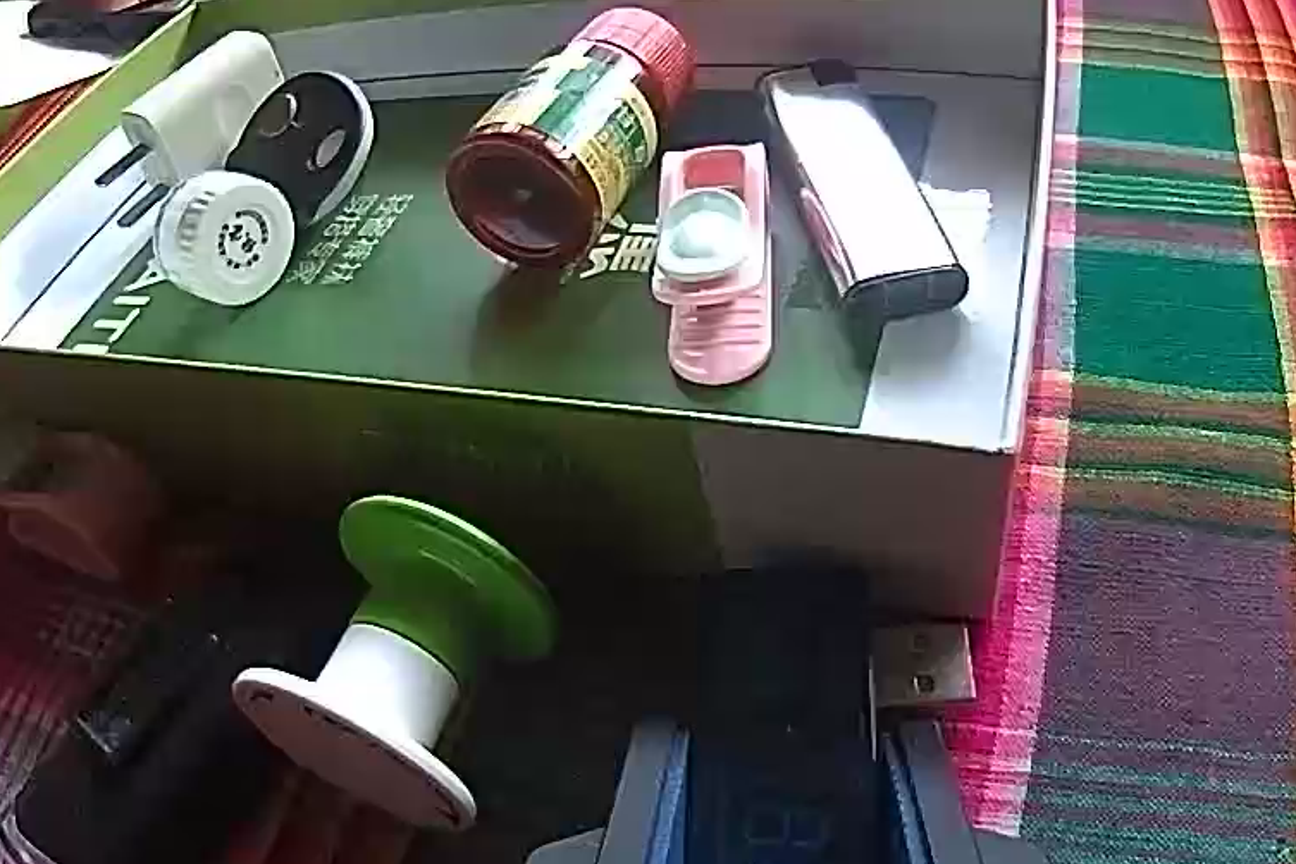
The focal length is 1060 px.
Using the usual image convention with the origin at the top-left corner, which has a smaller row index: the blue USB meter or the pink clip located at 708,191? the pink clip
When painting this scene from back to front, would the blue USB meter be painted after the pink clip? yes
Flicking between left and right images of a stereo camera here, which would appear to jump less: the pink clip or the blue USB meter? the pink clip
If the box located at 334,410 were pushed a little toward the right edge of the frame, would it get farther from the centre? no
